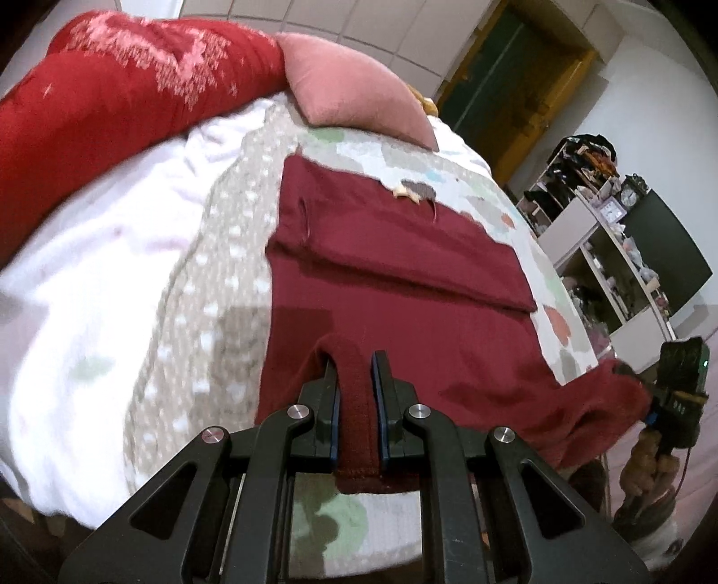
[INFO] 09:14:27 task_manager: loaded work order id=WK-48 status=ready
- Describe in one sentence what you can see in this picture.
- A dark red garment is spread out on a bed with patterned bedding and pillows, with one end of a sleeve between the black gripper jaws and another gripper device holding the other side, while cluttered shelves stand in the background.
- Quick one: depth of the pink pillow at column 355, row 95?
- 451 mm
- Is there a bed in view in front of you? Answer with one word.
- Yes
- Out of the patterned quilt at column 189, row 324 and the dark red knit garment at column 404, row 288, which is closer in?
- The patterned quilt
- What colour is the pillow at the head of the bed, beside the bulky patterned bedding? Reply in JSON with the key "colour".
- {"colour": "pink"}
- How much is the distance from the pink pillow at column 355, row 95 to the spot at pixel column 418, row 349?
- 497 mm
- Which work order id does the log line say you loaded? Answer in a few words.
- Work order WK-48
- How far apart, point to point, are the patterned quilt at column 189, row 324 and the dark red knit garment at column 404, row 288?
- 210 mm
